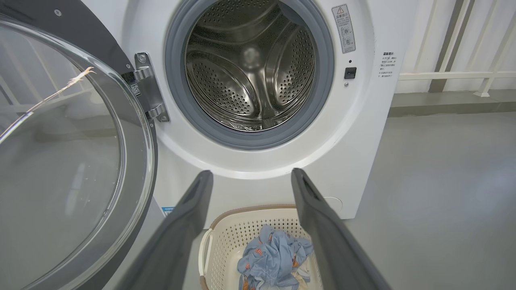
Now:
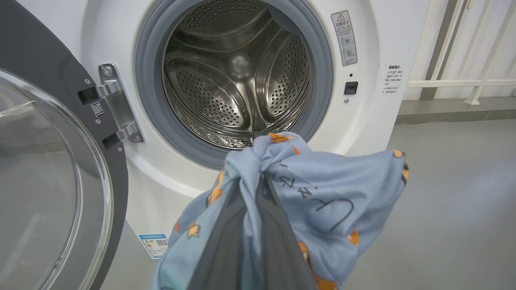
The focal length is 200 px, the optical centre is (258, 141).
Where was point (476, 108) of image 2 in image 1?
[486, 100]
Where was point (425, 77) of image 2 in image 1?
[435, 69]
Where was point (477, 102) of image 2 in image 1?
[487, 94]
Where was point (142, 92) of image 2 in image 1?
[169, 77]
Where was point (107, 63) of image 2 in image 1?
[142, 51]
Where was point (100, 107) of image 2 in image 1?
[137, 88]
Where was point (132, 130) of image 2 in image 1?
[160, 110]
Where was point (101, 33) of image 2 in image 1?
[138, 27]
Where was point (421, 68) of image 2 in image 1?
[430, 60]
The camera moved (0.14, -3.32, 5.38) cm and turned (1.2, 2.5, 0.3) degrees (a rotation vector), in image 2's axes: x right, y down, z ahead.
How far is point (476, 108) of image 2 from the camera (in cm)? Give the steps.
Same point in image 1: (486, 100)
Lens distortion: too large to triangulate
Estimated depth ≈ 123.7 cm
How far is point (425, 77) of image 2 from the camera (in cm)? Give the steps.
Same point in image 1: (435, 69)
Lens distortion: too large to triangulate
Estimated depth ≈ 126.8 cm
